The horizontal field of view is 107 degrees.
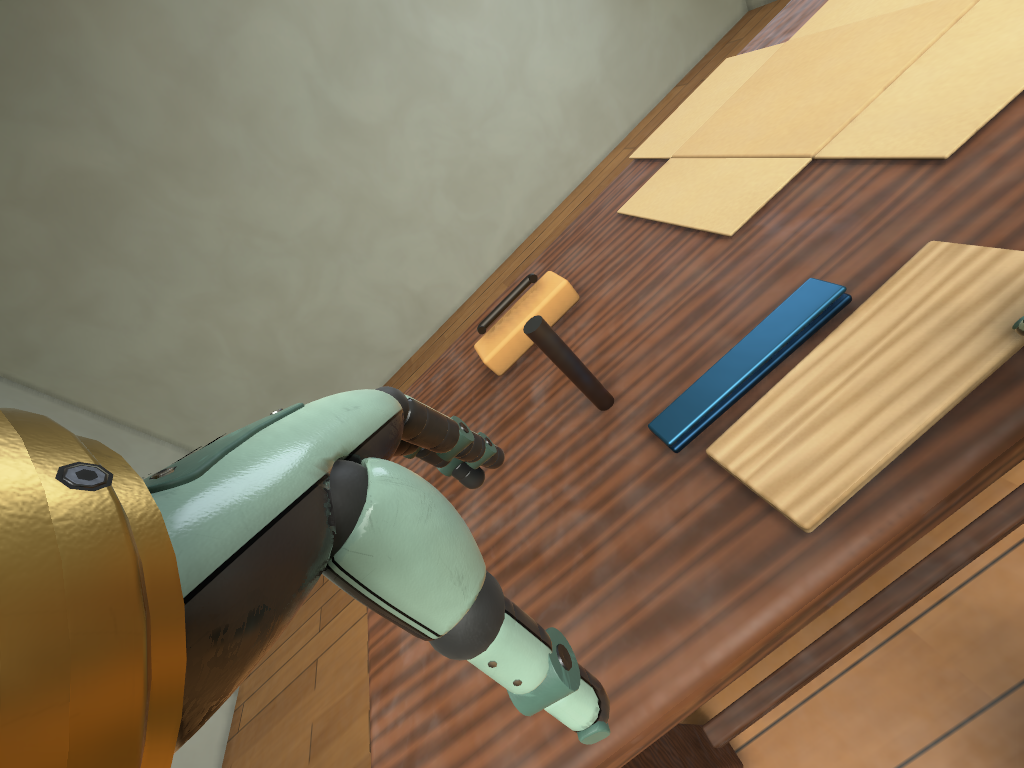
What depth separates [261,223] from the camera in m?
2.233

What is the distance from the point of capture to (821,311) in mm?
291

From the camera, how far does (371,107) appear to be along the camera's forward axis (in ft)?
7.034

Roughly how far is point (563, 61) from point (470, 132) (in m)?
0.720

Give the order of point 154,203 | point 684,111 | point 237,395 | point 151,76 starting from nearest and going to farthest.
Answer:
point 684,111 < point 151,76 < point 154,203 < point 237,395

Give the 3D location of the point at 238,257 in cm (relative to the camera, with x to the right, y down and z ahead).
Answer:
(-164.5, -76.1, 227.5)

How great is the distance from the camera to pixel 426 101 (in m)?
2.214

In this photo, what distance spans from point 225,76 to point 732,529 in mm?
2809

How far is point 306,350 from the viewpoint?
2.668 meters

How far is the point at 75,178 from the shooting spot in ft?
6.212

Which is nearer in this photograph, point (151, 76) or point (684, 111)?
point (684, 111)

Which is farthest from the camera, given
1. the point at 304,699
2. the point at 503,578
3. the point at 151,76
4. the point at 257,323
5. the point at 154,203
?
the point at 257,323

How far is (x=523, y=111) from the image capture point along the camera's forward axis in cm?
240.4

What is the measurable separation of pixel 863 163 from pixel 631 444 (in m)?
0.345

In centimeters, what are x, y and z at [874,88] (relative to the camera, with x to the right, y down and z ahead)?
(37.3, -30.4, 38.9)

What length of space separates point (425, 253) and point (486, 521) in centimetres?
251.5

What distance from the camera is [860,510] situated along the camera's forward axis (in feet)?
0.738

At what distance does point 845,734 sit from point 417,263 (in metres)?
2.749

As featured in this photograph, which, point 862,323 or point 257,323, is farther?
point 257,323

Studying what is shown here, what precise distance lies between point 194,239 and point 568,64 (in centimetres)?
247.2

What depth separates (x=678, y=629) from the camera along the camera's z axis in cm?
24.9

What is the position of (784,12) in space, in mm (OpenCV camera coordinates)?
(438, -597, 607)

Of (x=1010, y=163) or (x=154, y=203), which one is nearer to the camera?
(x=1010, y=163)
